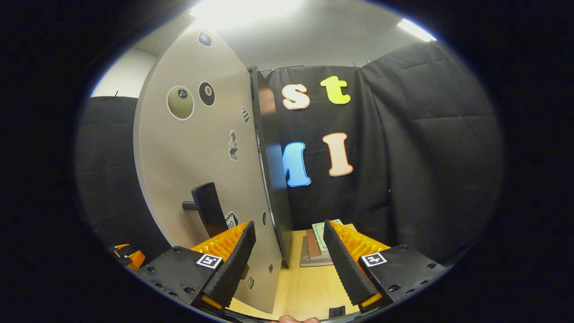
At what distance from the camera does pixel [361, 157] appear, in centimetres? 86.6 centimetres
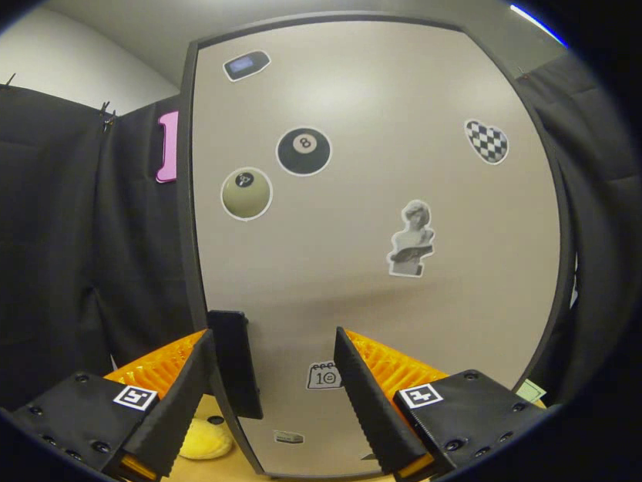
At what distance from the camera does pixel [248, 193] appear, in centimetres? 19.9 centimetres
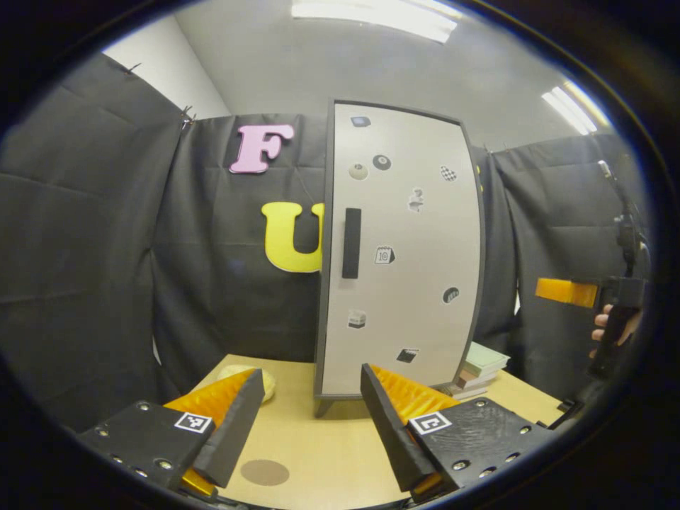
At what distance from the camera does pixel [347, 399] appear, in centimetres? 46.3 centimetres
